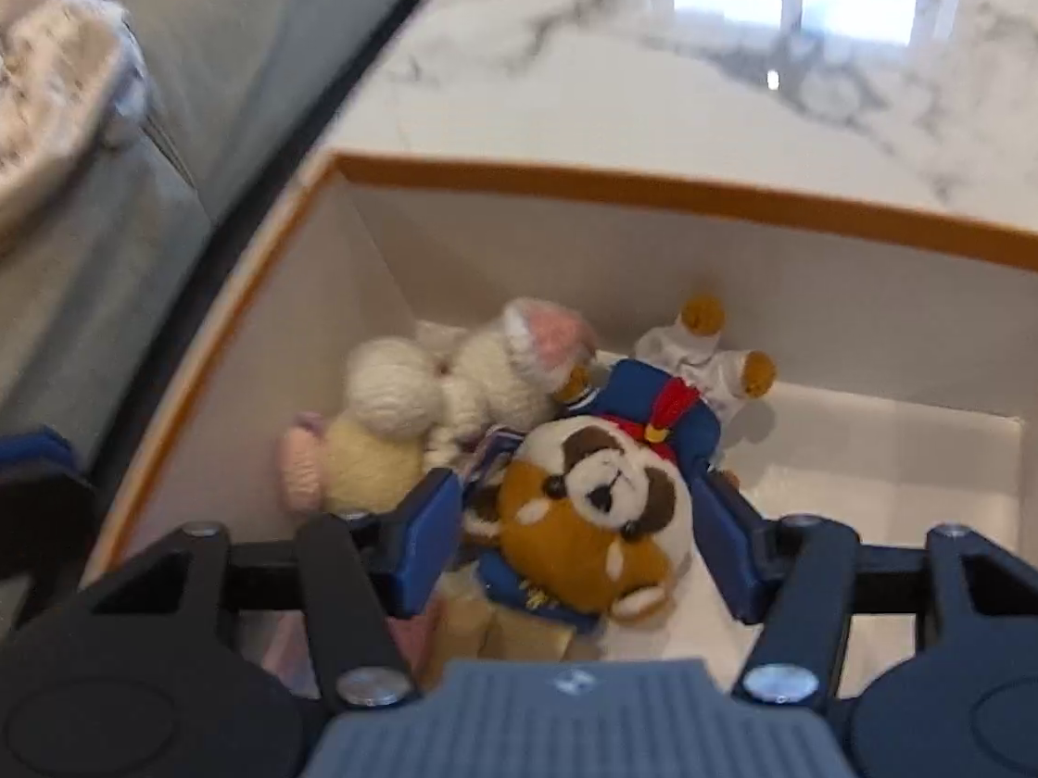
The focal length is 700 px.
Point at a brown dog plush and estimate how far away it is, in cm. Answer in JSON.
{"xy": [587, 514], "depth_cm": 21.9}
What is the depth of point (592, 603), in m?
0.219
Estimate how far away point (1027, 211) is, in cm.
33.8
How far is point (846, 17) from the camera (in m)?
0.462
